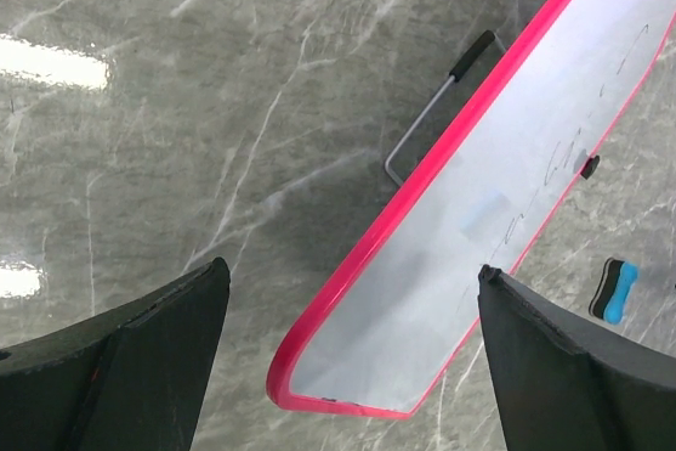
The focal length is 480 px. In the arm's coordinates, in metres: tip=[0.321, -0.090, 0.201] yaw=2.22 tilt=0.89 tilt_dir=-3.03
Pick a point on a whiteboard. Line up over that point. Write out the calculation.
Whiteboard: pixel (370, 345)
Spot straight below the gripper: (351, 274)
Offset right in the image ≈ 0.024 m
Offset up in the image ≈ -0.040 m
Image right, in the arm's axes = (cos(yaw), sin(yaw)) = (cos(2.22), sin(2.22)) = (-0.605, 0.797)
Image up, in the arm's axes = (-sin(yaw), cos(yaw)) = (-0.797, -0.605)
Move = offset right × image right + offset up × image up = 0.024 × (-0.605, 0.797) + (-0.040) × (-0.797, -0.605) = (0.017, 0.043) m
Target = tip + move = (0.321, -0.090) + (0.017, 0.043) = (0.338, -0.047) m
Length of the move = √(0.017² + 0.043²) = 0.046 m
Lined up before moving (within 0.02 m)? 0.046 ≥ 0.02, so no
